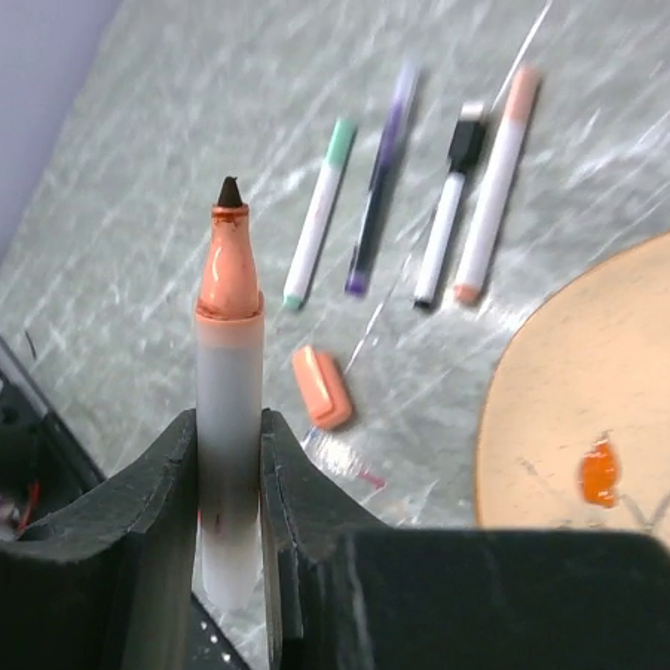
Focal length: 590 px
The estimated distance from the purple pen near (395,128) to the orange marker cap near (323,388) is 157 millimeters.
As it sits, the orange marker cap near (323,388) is 19 millimeters tall.
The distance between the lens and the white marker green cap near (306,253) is 361 millimeters.
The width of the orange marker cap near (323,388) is 24 millimeters.
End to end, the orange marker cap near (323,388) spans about 47 millimeters.
